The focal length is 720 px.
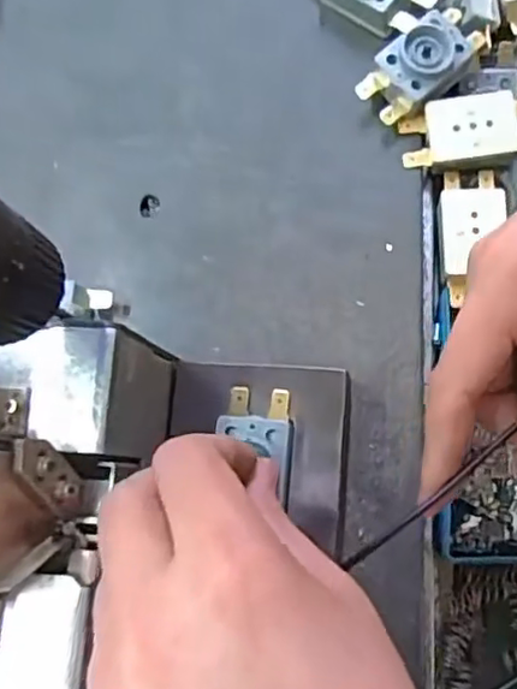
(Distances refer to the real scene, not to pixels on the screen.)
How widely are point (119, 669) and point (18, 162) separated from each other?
23.9 cm

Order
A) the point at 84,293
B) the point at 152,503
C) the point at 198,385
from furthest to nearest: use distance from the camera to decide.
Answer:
the point at 84,293, the point at 198,385, the point at 152,503

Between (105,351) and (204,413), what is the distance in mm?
60

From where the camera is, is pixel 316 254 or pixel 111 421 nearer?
pixel 111 421

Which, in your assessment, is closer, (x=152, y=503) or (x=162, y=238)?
(x=152, y=503)

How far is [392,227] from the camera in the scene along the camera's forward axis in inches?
11.96

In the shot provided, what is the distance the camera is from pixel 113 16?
34.6 centimetres

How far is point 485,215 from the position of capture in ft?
0.959

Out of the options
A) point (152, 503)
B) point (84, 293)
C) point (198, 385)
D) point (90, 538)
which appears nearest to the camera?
point (152, 503)

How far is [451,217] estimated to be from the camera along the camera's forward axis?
293 mm

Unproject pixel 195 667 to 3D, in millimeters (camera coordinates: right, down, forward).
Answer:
(-13, 73, 165)

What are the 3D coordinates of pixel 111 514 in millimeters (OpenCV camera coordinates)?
(-40, 48, 209)

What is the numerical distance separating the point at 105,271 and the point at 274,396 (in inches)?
4.00

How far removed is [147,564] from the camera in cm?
18.8

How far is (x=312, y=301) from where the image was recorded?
0.303 m

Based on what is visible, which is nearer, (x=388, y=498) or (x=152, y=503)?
(x=152, y=503)

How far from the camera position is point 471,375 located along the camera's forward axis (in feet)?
0.696

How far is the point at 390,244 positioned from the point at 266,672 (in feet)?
0.625

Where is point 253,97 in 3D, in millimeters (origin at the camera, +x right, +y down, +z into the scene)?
(-1, -112, 329)

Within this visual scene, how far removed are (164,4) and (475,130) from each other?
15.6 cm

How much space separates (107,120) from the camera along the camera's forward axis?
339 millimetres

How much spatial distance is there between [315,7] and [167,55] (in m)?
0.071

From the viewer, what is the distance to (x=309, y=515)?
262 mm
